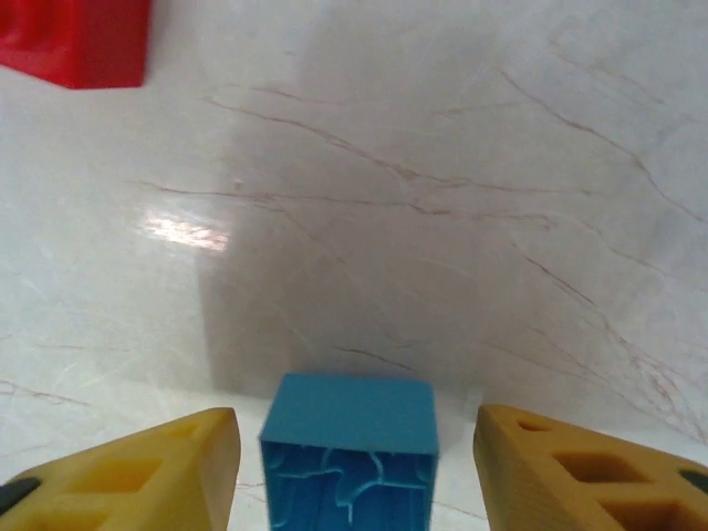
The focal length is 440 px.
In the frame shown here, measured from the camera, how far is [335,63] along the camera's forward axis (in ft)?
0.239

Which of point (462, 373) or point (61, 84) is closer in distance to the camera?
point (61, 84)

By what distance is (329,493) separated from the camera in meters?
0.090

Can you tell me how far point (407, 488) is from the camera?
8.5 centimetres

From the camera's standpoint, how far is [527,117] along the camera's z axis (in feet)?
0.239

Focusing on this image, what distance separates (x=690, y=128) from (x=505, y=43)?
3.4cm

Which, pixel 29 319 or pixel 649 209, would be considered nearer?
pixel 649 209

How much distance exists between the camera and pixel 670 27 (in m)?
0.066

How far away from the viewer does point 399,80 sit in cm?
7.3

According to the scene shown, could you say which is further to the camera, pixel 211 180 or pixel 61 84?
pixel 211 180

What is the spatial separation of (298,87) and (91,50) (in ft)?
0.102

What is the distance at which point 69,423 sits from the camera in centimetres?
11.4

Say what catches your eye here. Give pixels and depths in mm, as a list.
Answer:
- small blue brick (349,447): 76 mm

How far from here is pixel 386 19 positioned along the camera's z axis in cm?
6.9

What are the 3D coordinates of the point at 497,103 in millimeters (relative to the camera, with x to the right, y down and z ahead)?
(25, -27, 72)

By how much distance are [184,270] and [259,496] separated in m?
0.067

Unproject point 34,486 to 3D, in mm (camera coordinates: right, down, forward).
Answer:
(-45, 31, 62)

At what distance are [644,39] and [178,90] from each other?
0.252 ft
